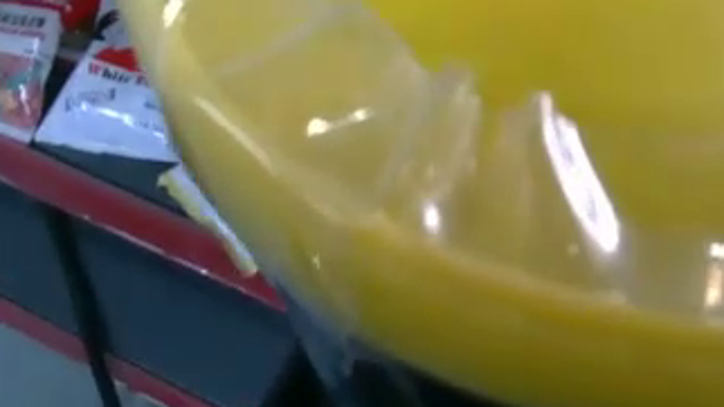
> Find out if point (x=122, y=118) is farther than 40 cm from the camera
Yes
> Find out if point (x=55, y=55) is farther than 30 cm from the camera
Yes
> Find out if point (x=28, y=293) is farther than 190 cm from the camera
No
> Find out if point (x=181, y=216) is farther than 100 cm from the camera
No
> Find out if point (x=102, y=30) is farther than 30 cm from the camera
Yes
> Find out if point (x=169, y=378) is farther than 140 cm from the camera
No
